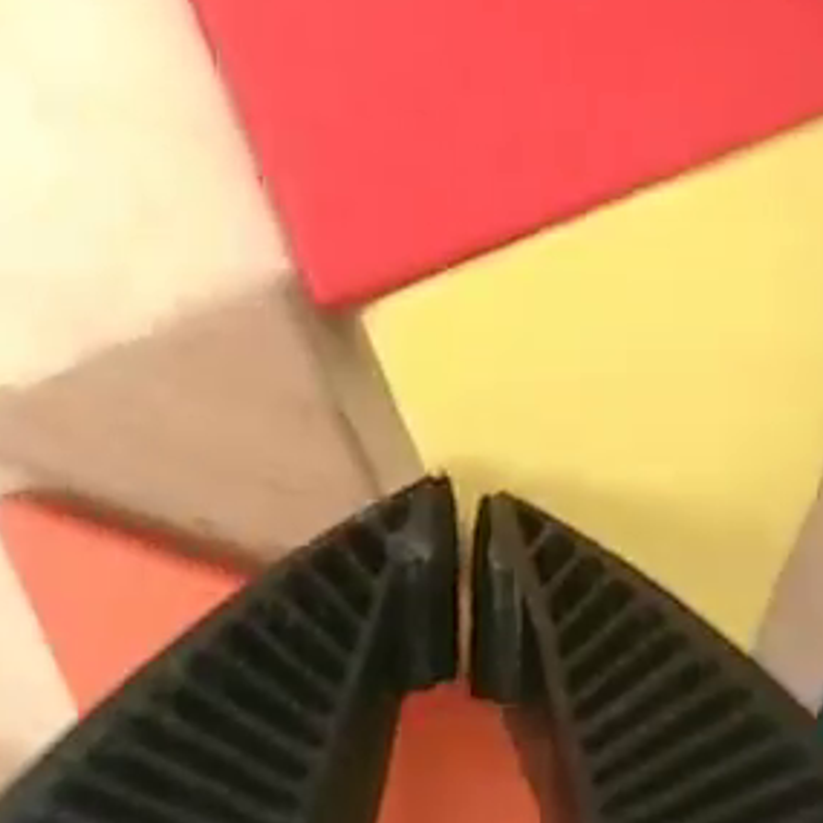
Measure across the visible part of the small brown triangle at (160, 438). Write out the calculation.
Real size ≈ 2.1 cm
Edge pixels: (122, 344), (203, 545)
Size in pixels = √((203 - 122)² + (545 - 344)²) = 217 px
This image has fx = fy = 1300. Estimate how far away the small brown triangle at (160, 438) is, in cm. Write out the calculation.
Distance from the camera = focal length · real size / size in pixels = 1300 · 2.1 / 217 = 12.6 cm
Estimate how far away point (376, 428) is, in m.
0.130
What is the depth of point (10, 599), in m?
0.125
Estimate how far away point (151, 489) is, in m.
0.127
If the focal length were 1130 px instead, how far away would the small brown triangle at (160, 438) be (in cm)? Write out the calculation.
Distance from the camera = focal length · real size / size in pixels = 1130 · 2.1 / 217 = 10.9 cm
